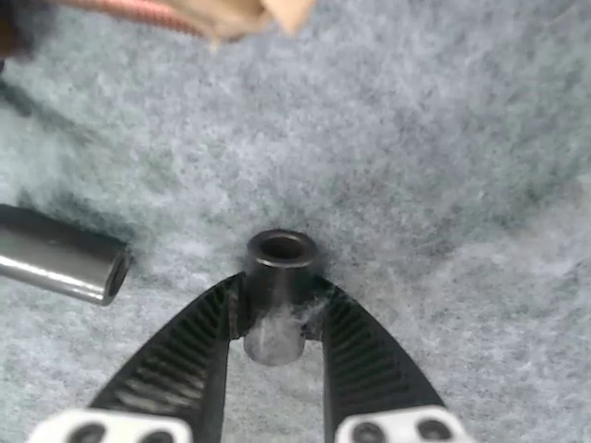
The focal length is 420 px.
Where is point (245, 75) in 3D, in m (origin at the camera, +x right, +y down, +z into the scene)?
(-0.014, -0.033, 0.095)

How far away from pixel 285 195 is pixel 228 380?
7.1cm

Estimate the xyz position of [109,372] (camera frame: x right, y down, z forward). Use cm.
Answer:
(-6.6, 5.1, 14.1)

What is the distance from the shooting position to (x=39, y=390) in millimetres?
148

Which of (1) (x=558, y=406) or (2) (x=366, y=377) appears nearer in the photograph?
(2) (x=366, y=377)

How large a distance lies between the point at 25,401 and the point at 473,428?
6.35 inches

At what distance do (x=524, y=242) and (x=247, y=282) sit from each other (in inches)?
2.91

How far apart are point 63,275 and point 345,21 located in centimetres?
9.1

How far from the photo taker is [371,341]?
0.325 feet

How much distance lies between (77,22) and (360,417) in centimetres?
10.2

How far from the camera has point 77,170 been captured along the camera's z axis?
0.107m

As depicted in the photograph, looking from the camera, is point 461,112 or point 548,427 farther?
point 548,427

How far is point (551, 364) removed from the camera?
130 millimetres

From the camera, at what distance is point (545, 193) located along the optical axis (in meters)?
0.104

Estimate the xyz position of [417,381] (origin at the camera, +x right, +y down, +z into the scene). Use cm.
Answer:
(2.4, 3.4, 8.8)

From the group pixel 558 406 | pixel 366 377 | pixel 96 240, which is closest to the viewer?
pixel 366 377

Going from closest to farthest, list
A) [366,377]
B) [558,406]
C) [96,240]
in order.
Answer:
[366,377] < [96,240] < [558,406]

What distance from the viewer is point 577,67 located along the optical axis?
0.091m

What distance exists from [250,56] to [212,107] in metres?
0.015

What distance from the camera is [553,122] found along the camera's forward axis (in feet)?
0.316

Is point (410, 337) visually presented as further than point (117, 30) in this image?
Yes

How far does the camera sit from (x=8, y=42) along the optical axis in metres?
0.089

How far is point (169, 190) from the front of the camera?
0.109 meters
